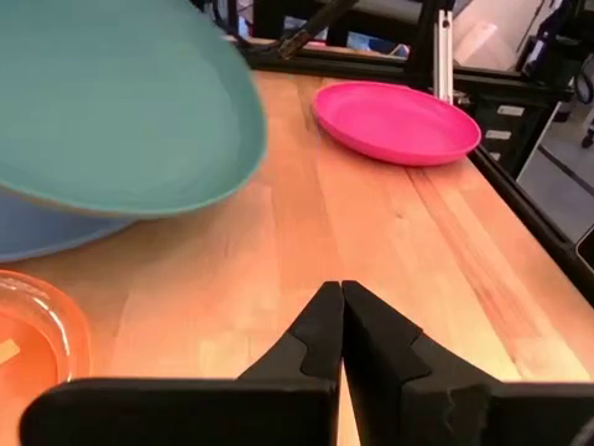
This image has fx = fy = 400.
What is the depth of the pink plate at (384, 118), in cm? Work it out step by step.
Actual size: about 18.7 cm
Edge pixels: (314, 105), (478, 143)
Size in the image = sqrt((478 - 314)^2 + (143 - 105)^2) = 168 px
Distance from the camera = focal length * actual size / size in the image = 400 * 18.7 / 168 = 44.5 cm
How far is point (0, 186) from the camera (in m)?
0.17
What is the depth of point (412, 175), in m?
0.40
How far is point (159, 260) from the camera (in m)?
0.27
